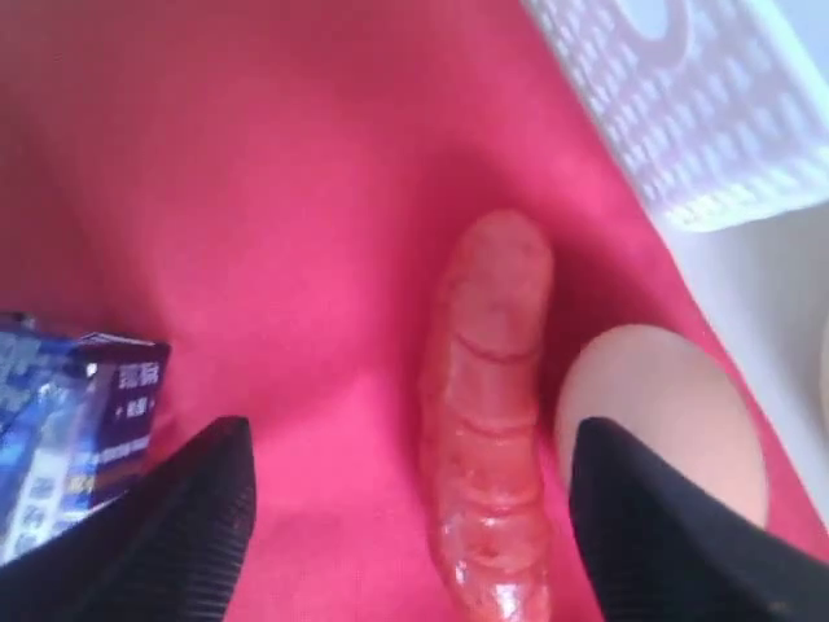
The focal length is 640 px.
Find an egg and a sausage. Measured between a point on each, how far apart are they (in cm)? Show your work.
Egg: pixel (661, 415), depth ≈ 12.8 cm
Sausage: pixel (491, 415), depth ≈ 14.2 cm
Offset in the image plane ≈ 3.2 cm
Depth offset = 14.2 - 12.8 = 1.4 cm
Total distance = √(offset in the image plane² + depth offset²) = √(3.2² + 1.4²) = 3.5 cm
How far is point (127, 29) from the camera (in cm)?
17.2
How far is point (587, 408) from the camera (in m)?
0.133
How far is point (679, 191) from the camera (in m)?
0.144
